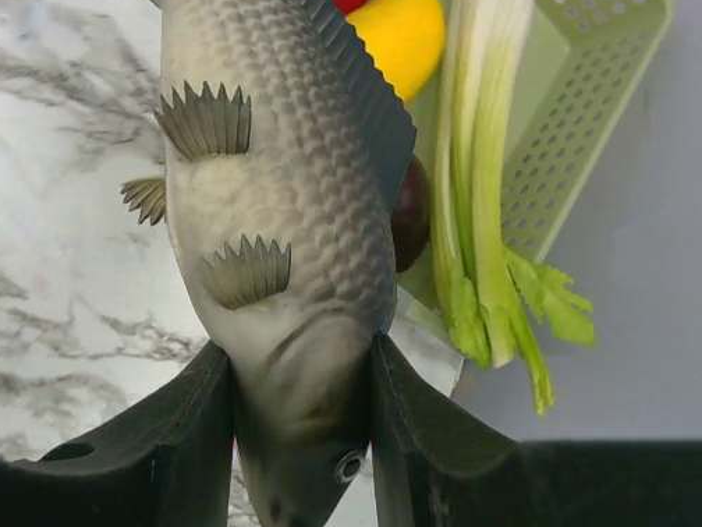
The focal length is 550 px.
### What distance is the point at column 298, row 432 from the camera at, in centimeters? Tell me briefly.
The point at column 298, row 432 sits 11.9cm from the camera.

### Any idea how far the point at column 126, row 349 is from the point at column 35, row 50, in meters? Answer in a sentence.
A straight line from the point at column 126, row 349 to the point at column 35, row 50 would be 0.174m long.

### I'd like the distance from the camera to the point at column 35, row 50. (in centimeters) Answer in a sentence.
In camera coordinates, the point at column 35, row 50 has a depth of 29.4cm.

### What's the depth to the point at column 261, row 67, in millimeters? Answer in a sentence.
The distance between the lens and the point at column 261, row 67 is 122mm.

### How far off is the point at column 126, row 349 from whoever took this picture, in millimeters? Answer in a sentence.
The estimated depth of the point at column 126, row 349 from the camera is 316mm.

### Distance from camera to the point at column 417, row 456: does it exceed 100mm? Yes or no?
no

